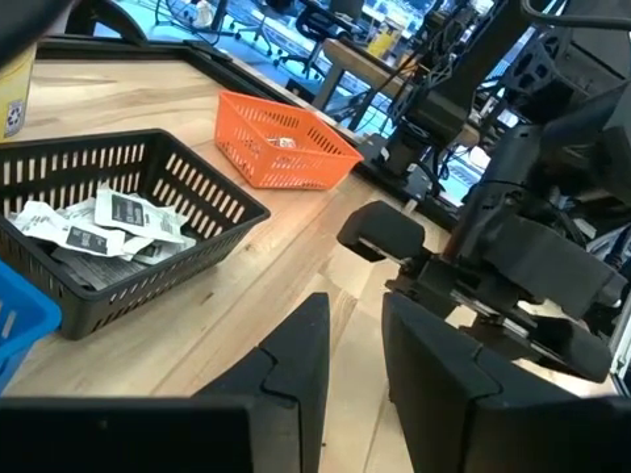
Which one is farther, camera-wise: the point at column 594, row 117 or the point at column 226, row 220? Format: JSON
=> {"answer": "point at column 226, row 220"}
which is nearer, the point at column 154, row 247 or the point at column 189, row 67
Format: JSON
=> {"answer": "point at column 154, row 247"}
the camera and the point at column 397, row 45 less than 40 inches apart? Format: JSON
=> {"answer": false}
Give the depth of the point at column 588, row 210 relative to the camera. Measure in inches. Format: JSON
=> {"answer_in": 9.0}
